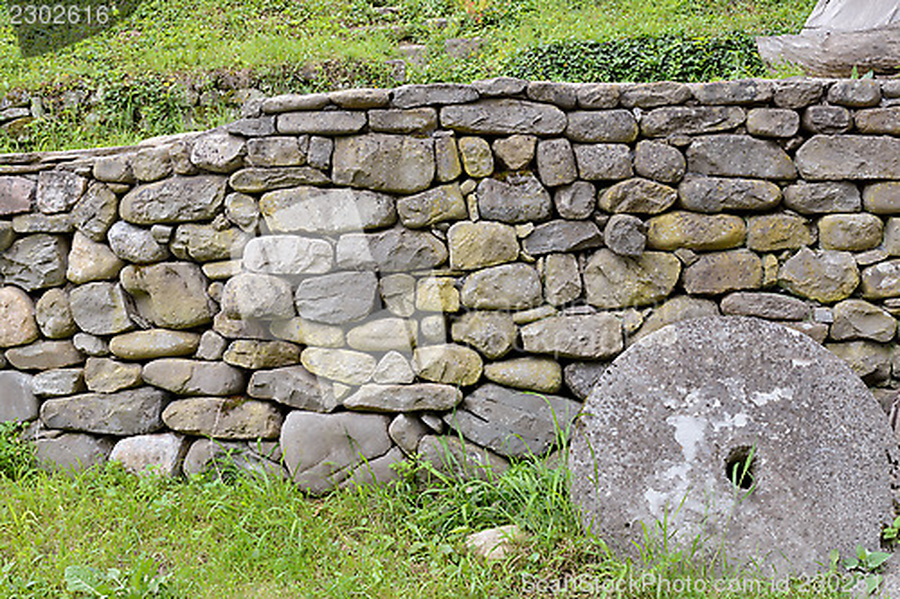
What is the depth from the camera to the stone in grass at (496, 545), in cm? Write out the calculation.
Edge pixels: (468, 550), (528, 537)
Physical span across the view ≈ 23.7 cm
Apparent span = √((528 - 468)² + (550 - 537)²) = 61 px
Focal length ≈ 670 px
Distance = focal length · physical span / apparent span = 670 · 23.7 / 61 = 260.3 cm
